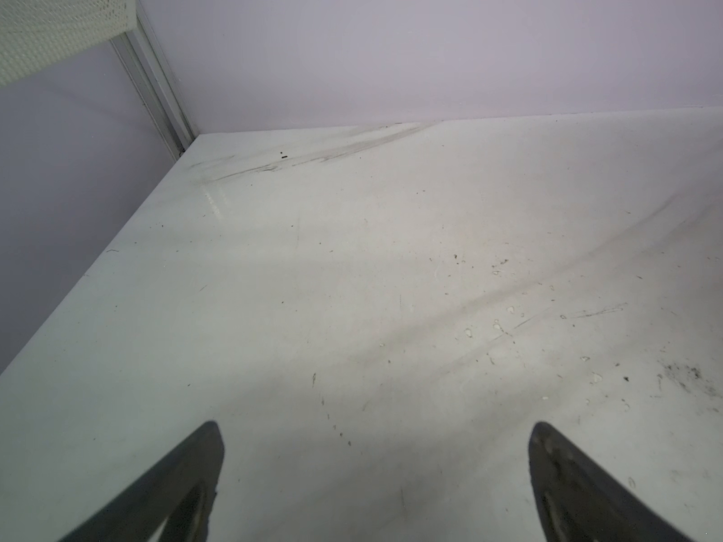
Operator: What's the depth of the spot at pixel (338,310) in this frame, in millimetres?
Robot: 208
Operator: depth of the spot at pixel (263,225)
Measure in millimetres.
Robot: 275
Operator: farther from camera: the spot at pixel (662,404) than the spot at pixel (389,242)? Yes or no?
Robot: no
Operator: distance camera the spot at pixel (207,397)
Measure in millimetres.
Robot: 180
Operator: what is distance between the spot at pixel (95,422) and the spot at pixel (662,404)
Measure in millimetres.
Robot: 304
